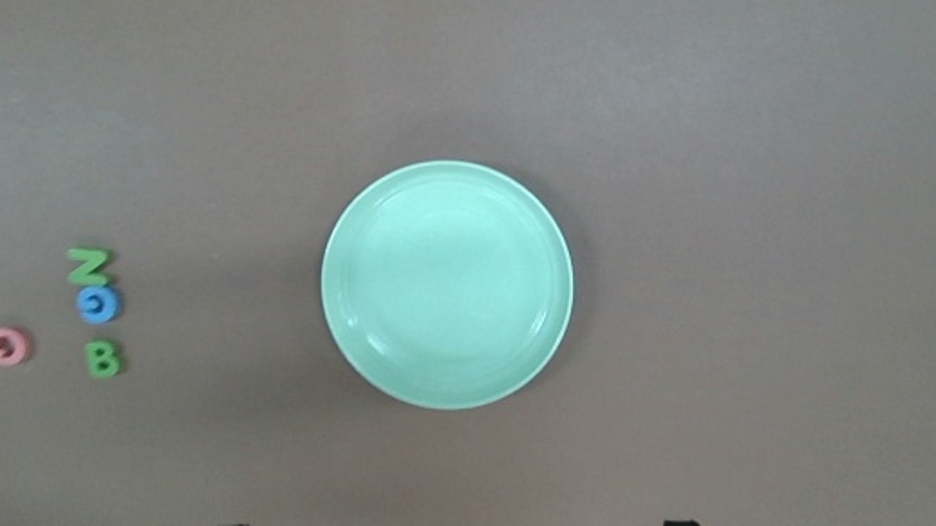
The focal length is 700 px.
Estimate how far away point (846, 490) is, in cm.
59.7
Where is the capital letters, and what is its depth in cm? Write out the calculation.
Location: (96, 309)
Opposite edges: (76, 305), (121, 305)
Span in pixels = 121 - 76 = 45 px
True span ≈ 3.8 cm
Depth = focal length × true span / span in pixels = 700 × 3.8 / 45 = 59.1 cm
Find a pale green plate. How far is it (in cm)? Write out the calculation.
Location: (447, 284)
Opposite edges: (320, 285), (573, 285)
Span in pixels = 573 - 320 = 253 px
True span ≈ 19.9 cm
Depth = focal length × true span / span in pixels = 700 × 19.9 / 253 = 55.1 cm
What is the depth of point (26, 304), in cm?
58.6
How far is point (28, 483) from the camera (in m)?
0.61
